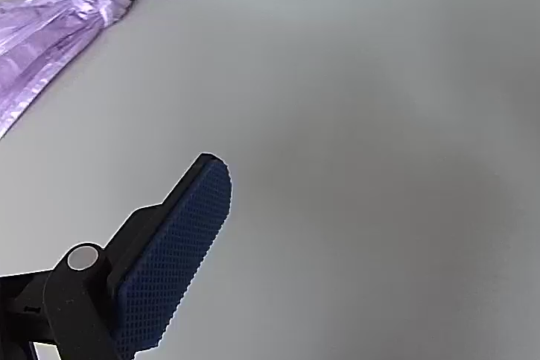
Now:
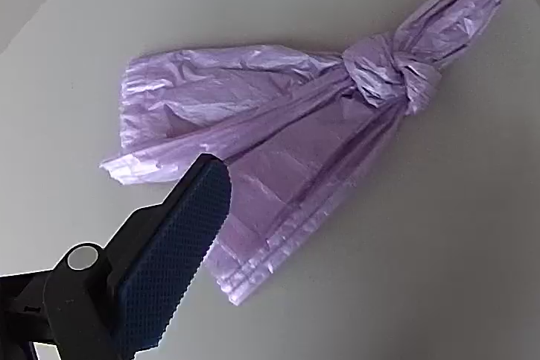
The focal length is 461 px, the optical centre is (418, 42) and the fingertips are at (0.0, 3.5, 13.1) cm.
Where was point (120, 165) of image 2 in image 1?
out of view
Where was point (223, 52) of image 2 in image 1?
[19, 0]
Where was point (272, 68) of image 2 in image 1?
[40, 4]
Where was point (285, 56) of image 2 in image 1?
out of view
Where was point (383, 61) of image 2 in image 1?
out of view
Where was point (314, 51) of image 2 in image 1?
out of view
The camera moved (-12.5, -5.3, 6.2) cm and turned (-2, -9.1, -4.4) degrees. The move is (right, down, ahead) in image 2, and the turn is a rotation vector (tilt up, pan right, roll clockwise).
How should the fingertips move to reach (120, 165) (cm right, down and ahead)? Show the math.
Same point in image 1: out of view, so can't triangulate
Depth by eye ~ 12.3 cm
Right of the camera ~ -9.7 cm
Down from the camera ~ 4.0 cm
Offset = (right, down, depth) - fingertips = (-9.7, 4.0, 12.3) - (0.0, 3.5, 13.1) = (-9.7, 0.5, -0.8) cm
Between the fingers? no
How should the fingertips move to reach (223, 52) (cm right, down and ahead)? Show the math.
Same point in image 1: (19, 0)
Lens distortion: too large to triangulate
Depth by eye ~ 16.4 cm
Right of the camera ~ -7.4 cm
Down from the camera ~ 0.4 cm
Offset = (right, down, depth) - fingertips = (-7.4, 0.4, 16.4) - (0.0, 3.5, 13.1) = (-7.4, -3.1, 3.3) cm
Between the fingers? no
